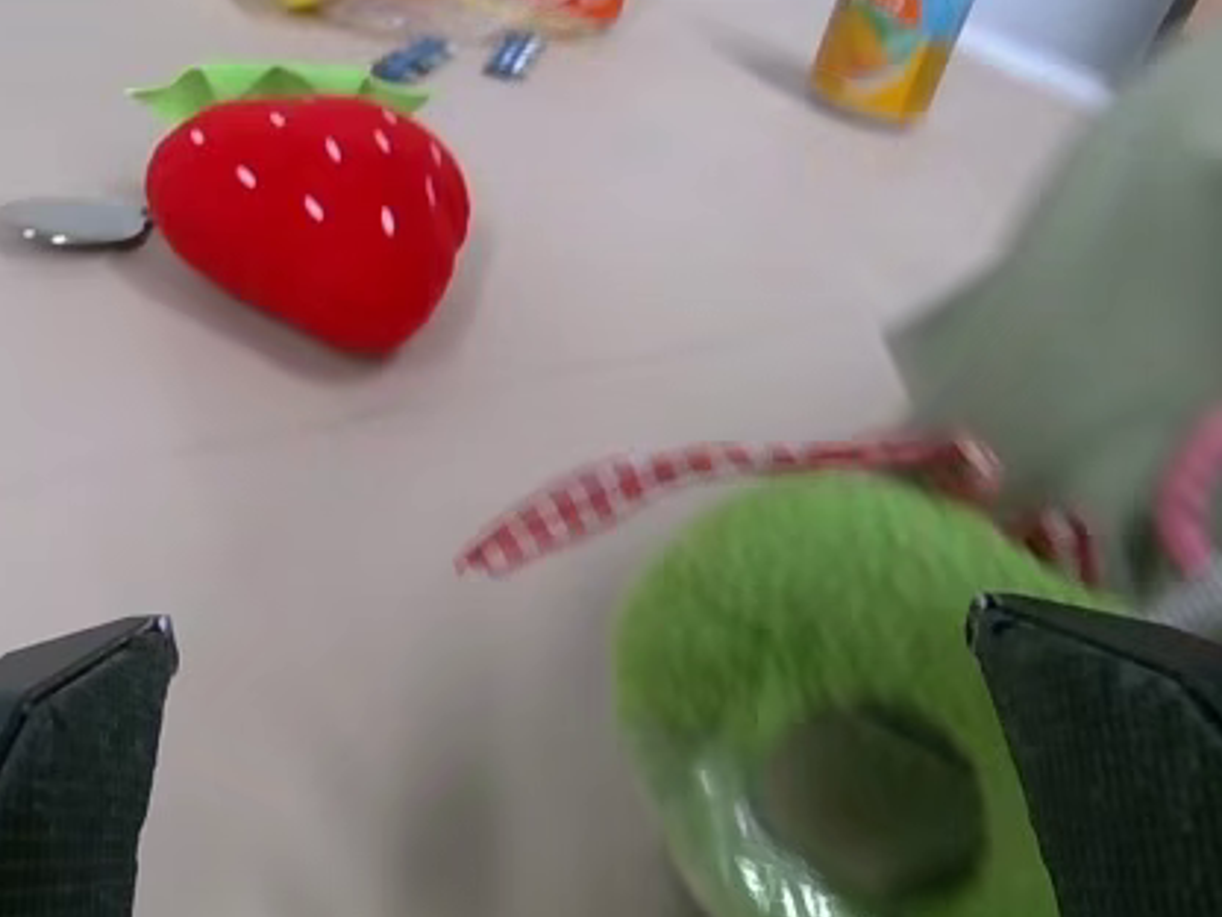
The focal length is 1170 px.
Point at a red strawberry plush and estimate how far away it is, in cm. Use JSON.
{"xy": [321, 207], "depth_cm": 29.8}
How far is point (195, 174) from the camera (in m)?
0.303
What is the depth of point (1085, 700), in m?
0.085
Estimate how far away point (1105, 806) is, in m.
0.082
